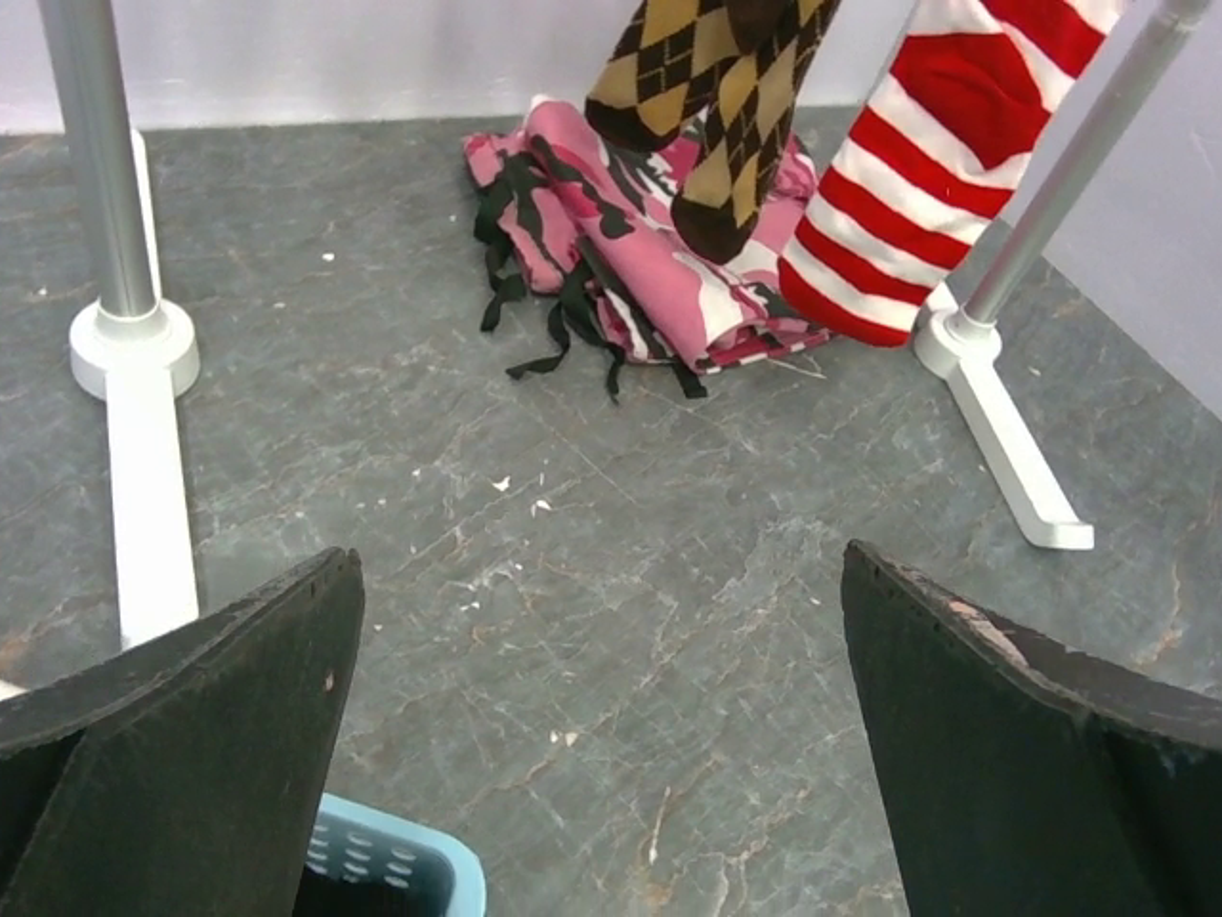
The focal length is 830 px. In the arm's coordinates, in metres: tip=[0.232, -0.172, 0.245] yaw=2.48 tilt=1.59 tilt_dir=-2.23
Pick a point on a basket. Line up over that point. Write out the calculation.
Basket: at (438, 868)
Spot straight below the gripper: (458, 892)
Offset right in the picture ≈ -0.013 m
Offset up in the picture ≈ -0.011 m, ignoring height (the point only appears above the landing spot because of the viewpoint)
Picture right, in the arm's axes = (cos(yaw), sin(yaw)) = (cos(2.48), sin(2.48)) = (-0.789, 0.614)
Picture up, in the arm's axes = (-sin(yaw), cos(yaw)) = (-0.614, -0.789)
Move = offset right × picture right + offset up × picture up = -0.013 × (-0.789, 0.614) + (-0.011) × (-0.614, -0.789) = (0.017, 0.001) m
New position = tip + move = (0.232, -0.172) + (0.017, 0.001) = (0.249, -0.171) m
Distance to move = √(0.017² + 0.001²) = 0.017 m
Lined up before the move (within 0.02 m)? 0.017 < 0.02, so yes
